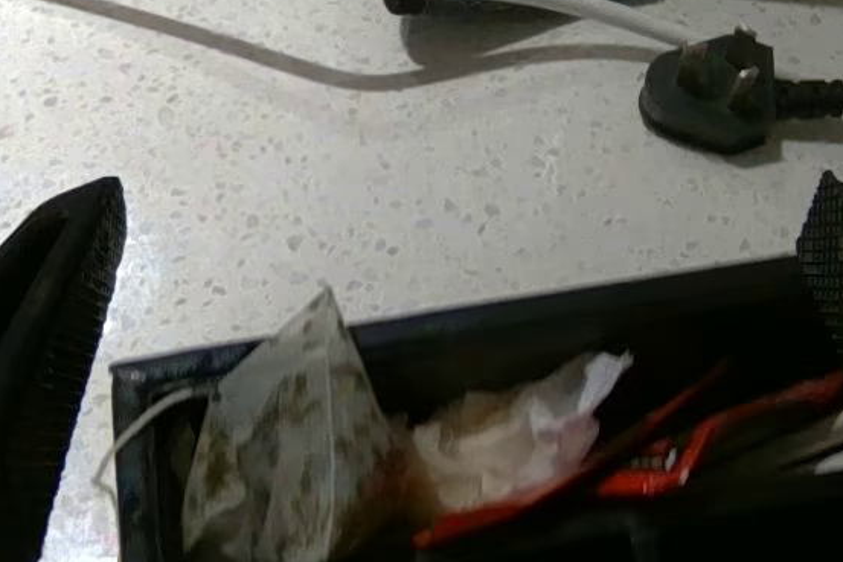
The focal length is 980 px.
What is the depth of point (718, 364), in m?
0.174
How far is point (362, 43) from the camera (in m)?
0.327
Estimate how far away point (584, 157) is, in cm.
30.5
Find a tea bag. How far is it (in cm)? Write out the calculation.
Location: (301, 448)
Edges: (232, 370), (328, 561)
Size in pixels = √((328 − 232)² + (561 − 370)²) = 214 px
True size ≈ 3.5 cm
Distance = focal length × true size / size in pixels = 980 × 3.5 / 214 = 16.0 cm
